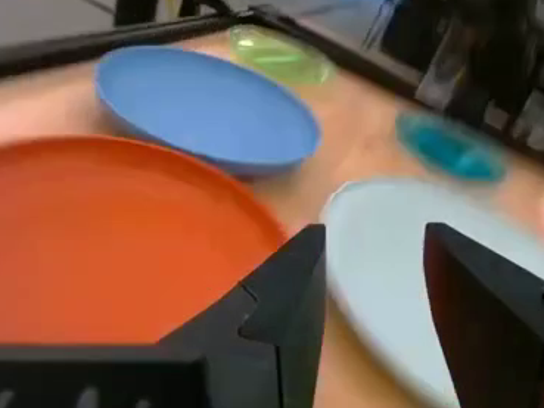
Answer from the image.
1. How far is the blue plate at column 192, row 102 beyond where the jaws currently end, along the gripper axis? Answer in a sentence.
In the pointing direction, the distance still to close between the jaws and the blue plate at column 192, row 102 is 345 mm.
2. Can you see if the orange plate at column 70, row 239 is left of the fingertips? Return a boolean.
true
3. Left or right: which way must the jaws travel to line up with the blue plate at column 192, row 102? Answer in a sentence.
In this image, the blue plate at column 192, row 102 sits on the gripper's left.
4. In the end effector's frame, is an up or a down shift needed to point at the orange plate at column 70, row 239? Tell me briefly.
Move down.
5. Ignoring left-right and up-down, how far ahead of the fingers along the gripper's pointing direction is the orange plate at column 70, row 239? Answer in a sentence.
Depth-wise, along the approach, the orange plate at column 70, row 239 lies in front of the fingers by 131 mm.
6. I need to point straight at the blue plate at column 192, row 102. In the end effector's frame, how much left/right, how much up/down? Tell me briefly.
It's 139 mm left and 39 mm down.
